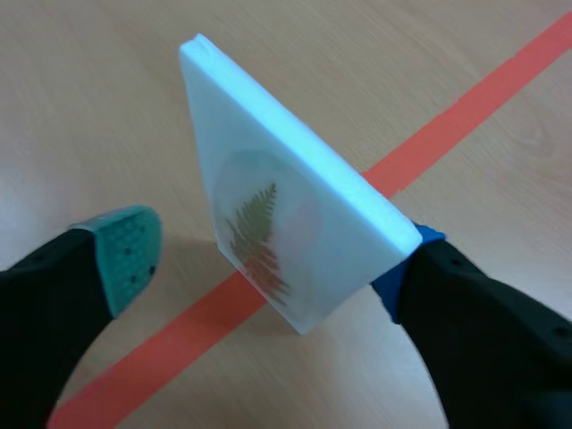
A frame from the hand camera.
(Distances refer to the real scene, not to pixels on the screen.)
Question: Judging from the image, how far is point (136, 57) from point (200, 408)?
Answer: 0.205 m

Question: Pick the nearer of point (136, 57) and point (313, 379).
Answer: Point (313, 379)

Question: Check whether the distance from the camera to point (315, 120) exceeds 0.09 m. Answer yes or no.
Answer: Yes

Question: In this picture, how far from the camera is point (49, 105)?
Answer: 0.203 m

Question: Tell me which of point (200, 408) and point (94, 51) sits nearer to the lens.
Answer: Point (200, 408)

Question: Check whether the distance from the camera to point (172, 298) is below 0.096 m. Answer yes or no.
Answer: No

